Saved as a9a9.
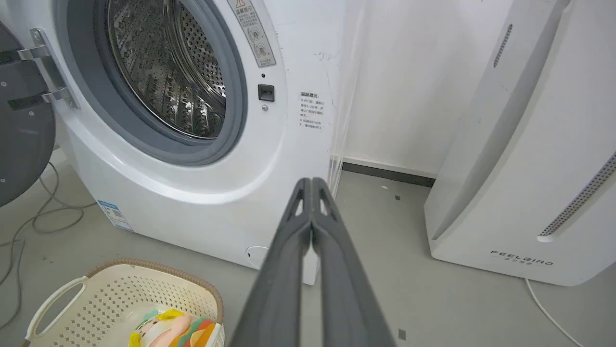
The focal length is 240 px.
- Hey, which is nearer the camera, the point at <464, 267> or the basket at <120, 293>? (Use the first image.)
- The basket at <120, 293>
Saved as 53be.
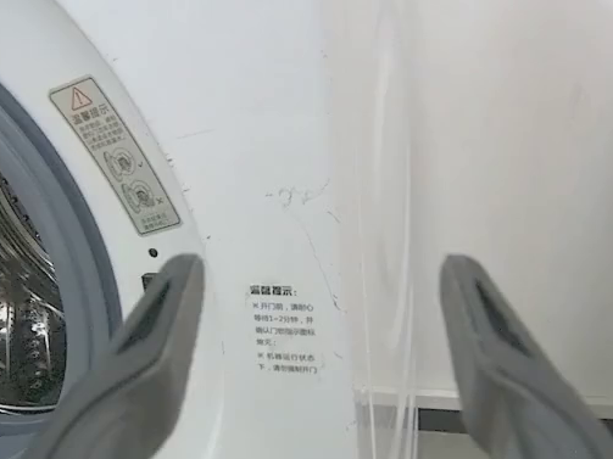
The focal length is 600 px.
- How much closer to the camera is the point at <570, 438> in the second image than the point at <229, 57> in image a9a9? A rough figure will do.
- 9 inches
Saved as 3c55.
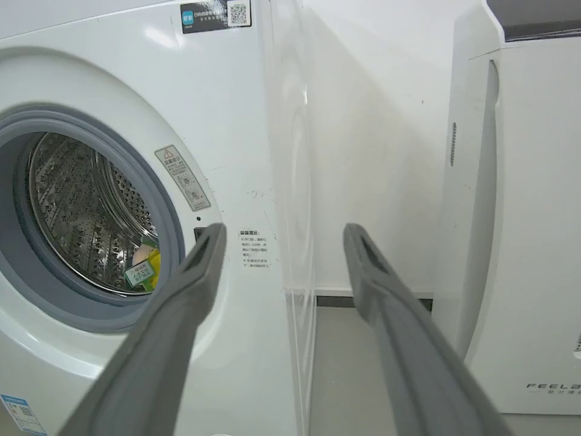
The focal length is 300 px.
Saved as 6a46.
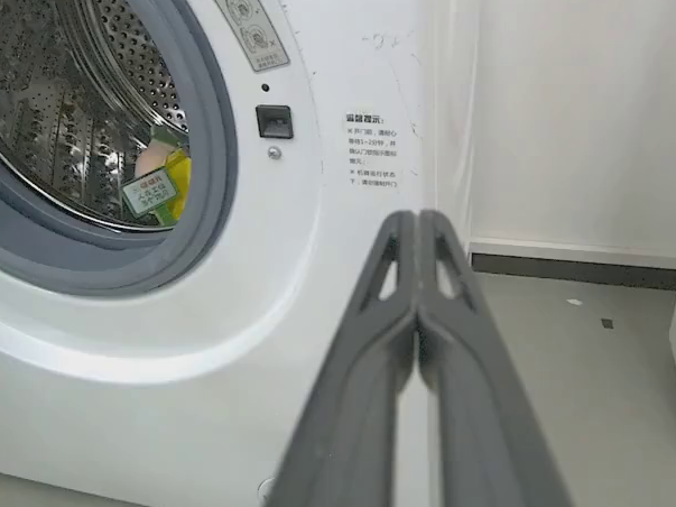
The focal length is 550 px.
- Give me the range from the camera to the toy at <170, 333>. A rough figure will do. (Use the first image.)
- 17 inches
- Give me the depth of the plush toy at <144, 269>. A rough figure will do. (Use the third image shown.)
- 22 inches
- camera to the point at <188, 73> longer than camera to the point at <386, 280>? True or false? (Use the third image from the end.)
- False
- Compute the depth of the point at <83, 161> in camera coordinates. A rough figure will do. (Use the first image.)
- 21 inches
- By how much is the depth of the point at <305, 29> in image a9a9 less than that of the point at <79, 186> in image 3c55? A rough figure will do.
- 14 inches
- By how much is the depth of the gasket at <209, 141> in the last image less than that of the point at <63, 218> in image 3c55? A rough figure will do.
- 7 inches
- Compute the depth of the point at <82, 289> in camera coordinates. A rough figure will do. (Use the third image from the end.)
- 13 inches
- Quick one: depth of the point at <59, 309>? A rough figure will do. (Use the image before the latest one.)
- 18 inches
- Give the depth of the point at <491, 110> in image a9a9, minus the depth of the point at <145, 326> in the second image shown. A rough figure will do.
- 15 inches
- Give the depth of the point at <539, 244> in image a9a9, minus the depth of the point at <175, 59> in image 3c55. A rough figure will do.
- 9 inches
